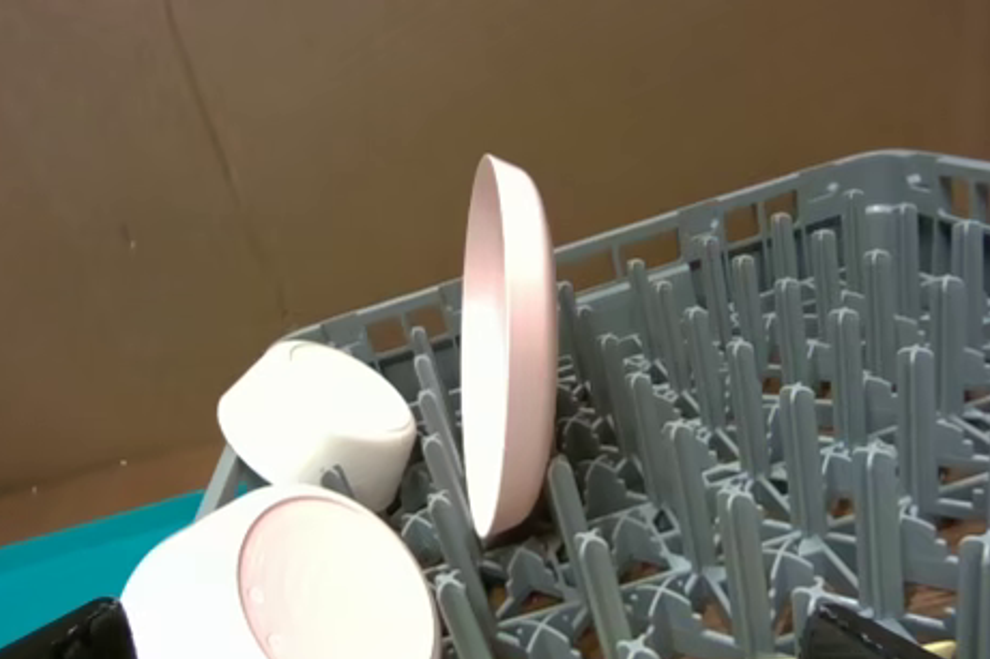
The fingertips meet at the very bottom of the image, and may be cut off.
Is the dish rack @ (860, 387) within a radius of 0.64m around the gripper fingertips? Reply YES or NO. Answer: YES
